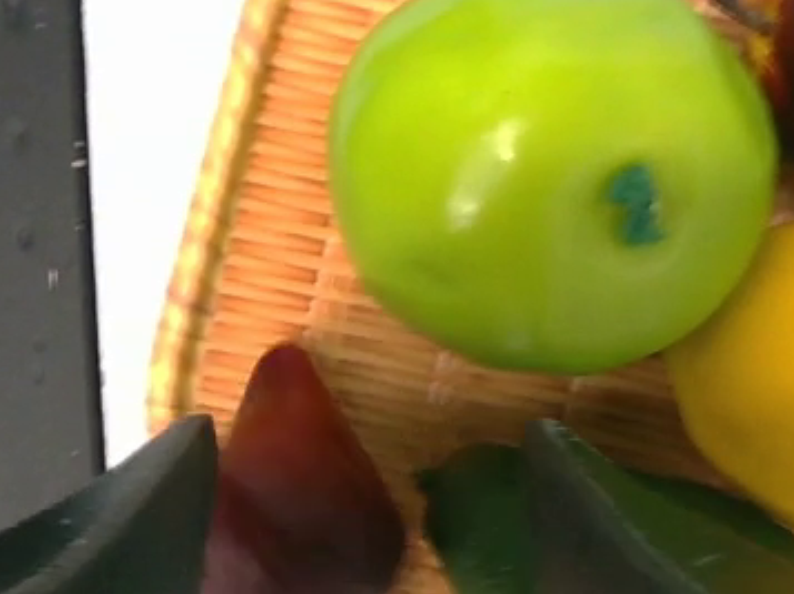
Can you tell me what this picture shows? It is a close-up of a woven tray holding a bright green apple-like item, a pointed dark red item, a dark green item and a rounded yellow item, with dark gripper fingers at the bottom edge.
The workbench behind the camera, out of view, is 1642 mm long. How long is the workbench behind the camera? The workbench behind the camera is 1642 mm long.
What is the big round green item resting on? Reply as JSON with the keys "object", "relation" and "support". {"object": "round green item", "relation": "on", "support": "woven tray"}
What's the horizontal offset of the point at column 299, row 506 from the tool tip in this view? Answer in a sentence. Compared with the fingertips, the point at column 299, row 506 sits off to the side by 13 mm to the left.
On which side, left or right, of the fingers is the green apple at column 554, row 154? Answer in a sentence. Relative to the end effector, the green apple at column 554, row 154 falls on the right.
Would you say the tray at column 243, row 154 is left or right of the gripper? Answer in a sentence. Relative to the end effector, the tray at column 243, row 154 falls on the left.
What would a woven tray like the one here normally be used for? It is normally used for holding or serving food such as fruit, vegetables or bread.
